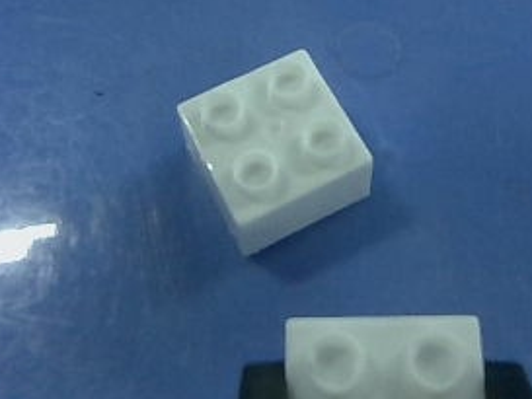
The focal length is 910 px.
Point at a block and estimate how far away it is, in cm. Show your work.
Pixel: (283, 160)
Endpoints: (242, 77), (313, 220)
Apparent size = √((313 - 242)² + (220 - 77)²) = 160 px
True size ≈ 3.5 cm
Depth = focal length · true size / apparent size = 910 · 3.5 / 160 = 19.9 cm
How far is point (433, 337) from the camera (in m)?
0.149
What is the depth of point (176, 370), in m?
0.188
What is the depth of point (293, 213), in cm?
19.3
